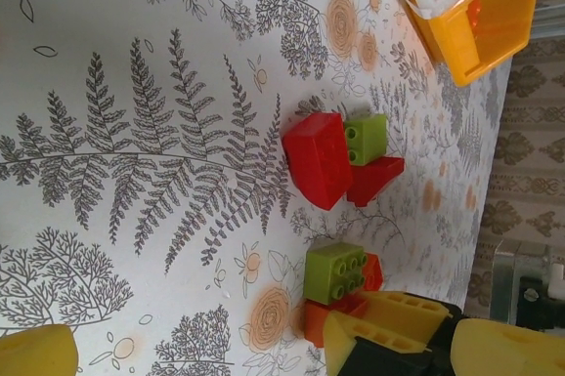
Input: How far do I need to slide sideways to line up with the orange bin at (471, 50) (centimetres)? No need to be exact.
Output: Roughly 19 centimetres right.
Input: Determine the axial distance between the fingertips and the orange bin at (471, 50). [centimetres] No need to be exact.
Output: Estimated 30 centimetres.
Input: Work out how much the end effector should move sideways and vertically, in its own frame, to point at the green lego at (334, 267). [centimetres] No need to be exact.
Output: Shift 5 centimetres right and 7 centimetres down.
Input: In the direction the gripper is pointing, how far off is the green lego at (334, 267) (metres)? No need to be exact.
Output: Something like 0.13 metres.
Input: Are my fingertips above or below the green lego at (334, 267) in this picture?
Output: In the picture, the fingertips are below the green lego at (334, 267).
